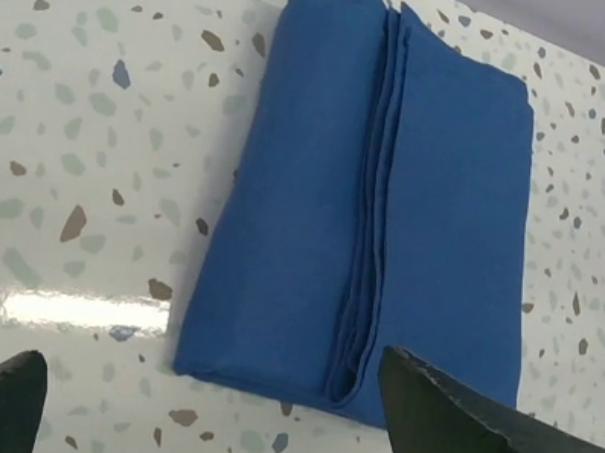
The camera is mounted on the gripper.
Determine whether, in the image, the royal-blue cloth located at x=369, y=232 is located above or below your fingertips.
above

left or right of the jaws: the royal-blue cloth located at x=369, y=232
right

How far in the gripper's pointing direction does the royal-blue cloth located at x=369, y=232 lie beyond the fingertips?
208 mm

